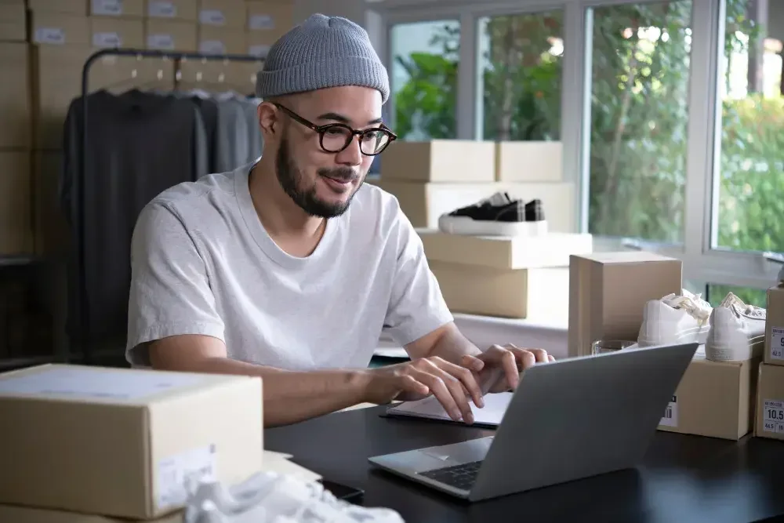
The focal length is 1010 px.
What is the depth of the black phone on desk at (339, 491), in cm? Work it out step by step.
Edges: (321, 482), (363, 495)
Actual span ≈ 5.1 cm
Apparent span = sqrt((363 - 321)^2 + (495 - 482)^2) = 44 px
Distance = focal length * actual span / apparent span = 1010 * 5.1 / 44 = 117.1 cm
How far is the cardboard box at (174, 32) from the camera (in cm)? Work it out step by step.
Edges: (146, 33), (197, 36)
Actual span ≈ 21.0 cm
Apparent span = sqrt((197 - 146)^2 + (36 - 33)^2) = 51 px
Distance = focal length * actual span / apparent span = 1010 * 21.0 / 51 = 415.9 cm
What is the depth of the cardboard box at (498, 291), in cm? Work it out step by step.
Edges: (440, 288), (569, 294)
Actual span ≈ 35.9 cm
Apparent span = sqrt((569 - 440)^2 + (294 - 288)^2) = 129 px
Distance = focal length * actual span / apparent span = 1010 * 35.9 / 129 = 281.1 cm
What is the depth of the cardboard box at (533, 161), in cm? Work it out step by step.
Edges: (495, 161), (563, 161)
Actual span ≈ 22.3 cm
Apparent span = 563 - 495 = 68 px
Distance = focal length * actual span / apparent span = 1010 * 22.3 / 68 = 331.2 cm
